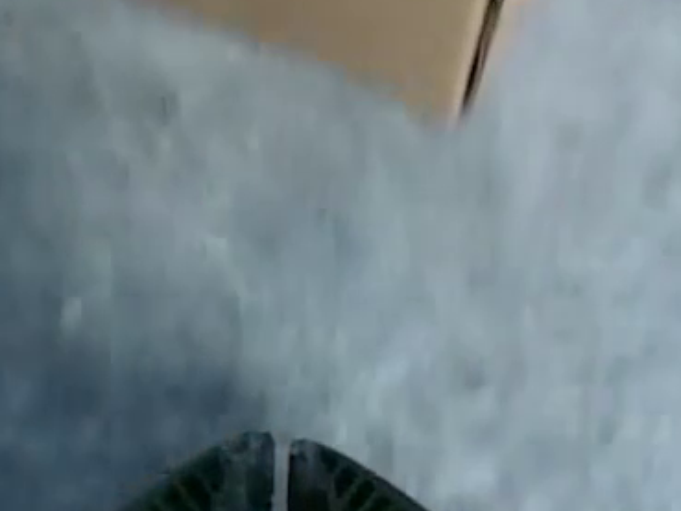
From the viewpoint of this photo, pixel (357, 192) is 16.9 centimetres away.
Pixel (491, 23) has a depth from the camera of 15.6 centimetres.
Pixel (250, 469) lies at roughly 11.1 centimetres from the camera.
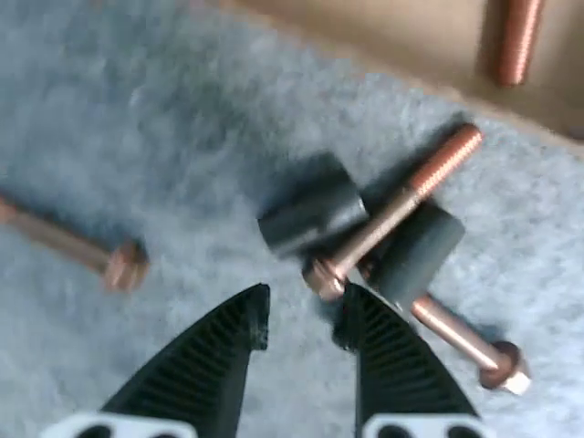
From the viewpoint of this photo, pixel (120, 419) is 7.2 centimetres away.
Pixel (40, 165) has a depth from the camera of 14.3 centimetres.
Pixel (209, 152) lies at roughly 14.0 centimetres from the camera.
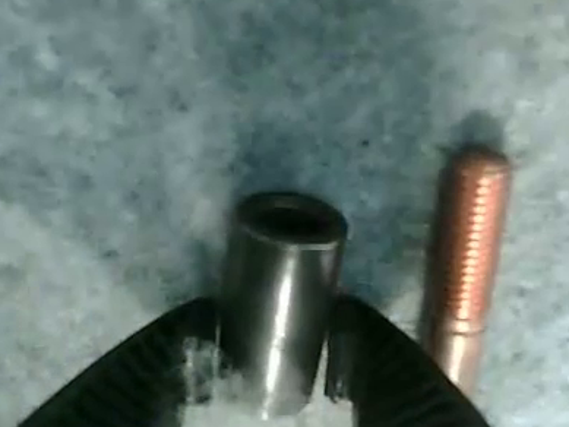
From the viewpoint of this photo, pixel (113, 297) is 11.7 centimetres away.
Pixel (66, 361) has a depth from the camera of 12.4 centimetres.
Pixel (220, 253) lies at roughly 11.2 centimetres from the camera.
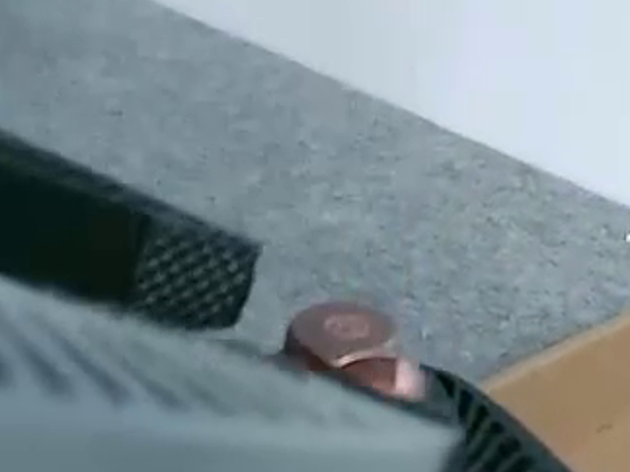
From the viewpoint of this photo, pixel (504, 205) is 45.1 centimetres away.
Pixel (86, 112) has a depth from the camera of 47.7 centimetres.
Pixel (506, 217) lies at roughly 44.1 centimetres from the camera.
